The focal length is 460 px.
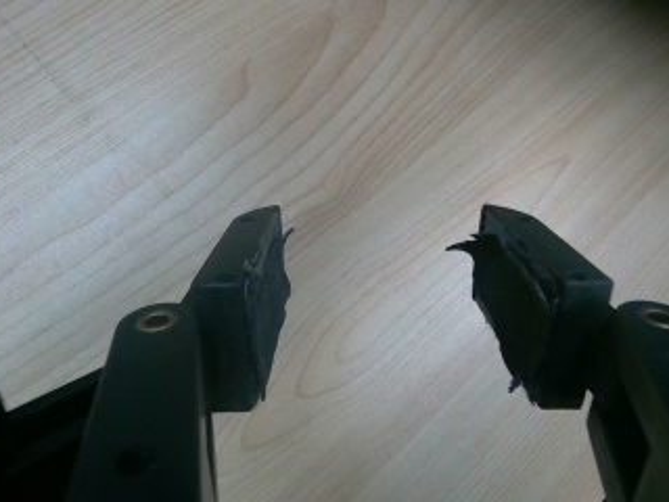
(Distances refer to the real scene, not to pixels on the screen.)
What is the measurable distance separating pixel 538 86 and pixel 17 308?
0.849ft

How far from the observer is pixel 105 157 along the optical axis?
19.5 centimetres

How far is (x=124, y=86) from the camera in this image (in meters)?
0.201

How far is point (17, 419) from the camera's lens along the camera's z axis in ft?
0.221

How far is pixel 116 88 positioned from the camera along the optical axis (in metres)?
0.200

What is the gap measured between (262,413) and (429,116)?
0.156 meters

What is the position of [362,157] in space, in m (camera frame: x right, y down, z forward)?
(0.013, -0.043, 0.211)

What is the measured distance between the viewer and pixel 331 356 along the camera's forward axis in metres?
0.194

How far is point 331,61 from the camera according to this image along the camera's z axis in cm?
21.6

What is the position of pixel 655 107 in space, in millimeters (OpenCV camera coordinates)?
(176, -78, 240)

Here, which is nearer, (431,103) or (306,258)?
(306,258)

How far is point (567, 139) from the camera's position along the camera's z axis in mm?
229

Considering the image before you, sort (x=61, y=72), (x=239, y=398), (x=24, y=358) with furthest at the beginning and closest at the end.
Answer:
1. (x=61, y=72)
2. (x=24, y=358)
3. (x=239, y=398)

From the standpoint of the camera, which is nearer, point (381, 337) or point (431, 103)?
point (381, 337)

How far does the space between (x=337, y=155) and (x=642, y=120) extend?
17.0 cm

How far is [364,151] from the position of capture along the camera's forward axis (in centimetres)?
21.2

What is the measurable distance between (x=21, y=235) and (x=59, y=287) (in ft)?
0.086

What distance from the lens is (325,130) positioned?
0.210 m

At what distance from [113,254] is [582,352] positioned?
17.5 cm

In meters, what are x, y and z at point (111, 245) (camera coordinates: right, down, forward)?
(-0.091, -0.002, 0.189)

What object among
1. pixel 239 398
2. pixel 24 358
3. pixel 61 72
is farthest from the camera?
pixel 61 72

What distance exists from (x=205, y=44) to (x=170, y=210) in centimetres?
7.9

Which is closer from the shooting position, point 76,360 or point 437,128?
point 76,360
